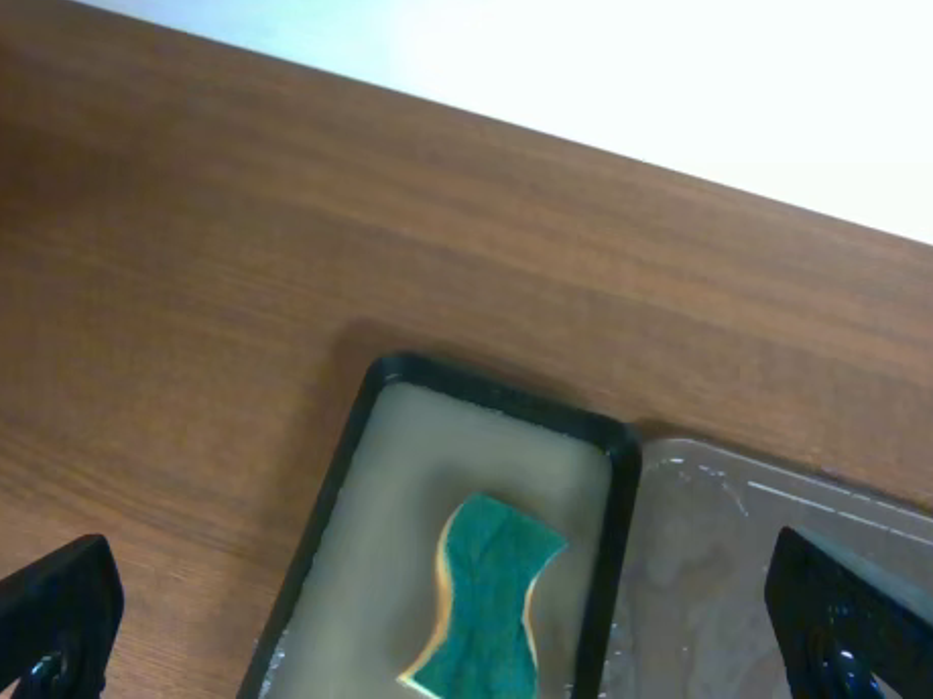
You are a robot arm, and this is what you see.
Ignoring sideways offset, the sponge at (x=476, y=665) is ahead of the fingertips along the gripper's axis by 17.9 cm.
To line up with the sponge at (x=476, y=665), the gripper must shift right.
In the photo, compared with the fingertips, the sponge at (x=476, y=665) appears lower.
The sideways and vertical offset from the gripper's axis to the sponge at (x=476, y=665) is 1.6 cm to the right and 25.7 cm down.
